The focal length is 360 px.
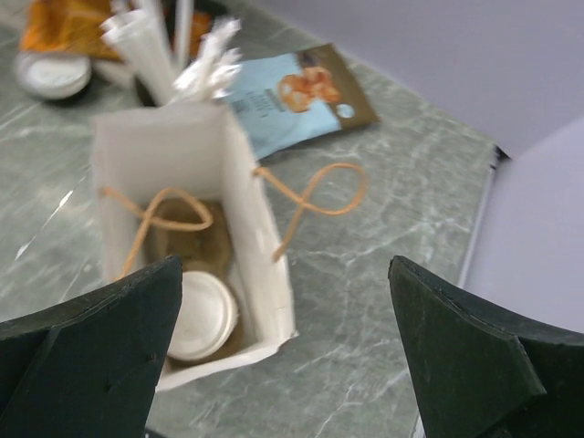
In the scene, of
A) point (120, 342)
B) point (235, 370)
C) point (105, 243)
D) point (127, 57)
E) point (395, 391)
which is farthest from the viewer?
point (395, 391)

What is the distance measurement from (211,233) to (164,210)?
7.1cm

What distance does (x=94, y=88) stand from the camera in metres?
0.578

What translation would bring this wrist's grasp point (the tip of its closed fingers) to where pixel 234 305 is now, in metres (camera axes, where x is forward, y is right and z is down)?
(0.250, -0.066, 0.080)

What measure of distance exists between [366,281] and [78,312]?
519mm

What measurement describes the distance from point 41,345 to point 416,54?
713 millimetres

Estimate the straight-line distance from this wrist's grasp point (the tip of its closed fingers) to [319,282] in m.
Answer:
0.415

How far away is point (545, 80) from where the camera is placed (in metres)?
0.575

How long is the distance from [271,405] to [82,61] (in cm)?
57.5

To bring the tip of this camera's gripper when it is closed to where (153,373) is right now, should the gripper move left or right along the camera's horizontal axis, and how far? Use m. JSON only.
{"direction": "left", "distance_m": 0.043}

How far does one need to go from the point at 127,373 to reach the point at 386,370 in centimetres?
50.4

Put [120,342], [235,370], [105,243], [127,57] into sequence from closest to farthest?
[120,342]
[105,243]
[127,57]
[235,370]

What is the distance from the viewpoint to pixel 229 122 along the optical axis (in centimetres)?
33.4

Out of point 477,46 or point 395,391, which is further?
point 477,46

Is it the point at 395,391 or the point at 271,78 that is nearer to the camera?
the point at 395,391

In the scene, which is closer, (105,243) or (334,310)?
(105,243)

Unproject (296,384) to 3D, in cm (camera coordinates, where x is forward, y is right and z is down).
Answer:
(50.1, -0.4, 23.5)

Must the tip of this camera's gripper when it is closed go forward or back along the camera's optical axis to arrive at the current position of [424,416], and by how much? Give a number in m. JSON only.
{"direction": "back", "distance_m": 0.040}

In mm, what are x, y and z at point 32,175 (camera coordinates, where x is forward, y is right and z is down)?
(515, -386, -60)

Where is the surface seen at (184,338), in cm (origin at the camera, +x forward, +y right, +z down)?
(36.3, -11.6, 12.4)

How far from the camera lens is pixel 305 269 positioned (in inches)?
21.89

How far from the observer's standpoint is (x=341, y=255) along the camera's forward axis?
1.891ft

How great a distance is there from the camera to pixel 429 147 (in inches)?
26.90

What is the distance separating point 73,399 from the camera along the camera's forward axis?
78 mm

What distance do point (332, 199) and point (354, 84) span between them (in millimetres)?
223

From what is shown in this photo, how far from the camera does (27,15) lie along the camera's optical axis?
1.719ft

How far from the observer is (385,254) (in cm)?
59.3
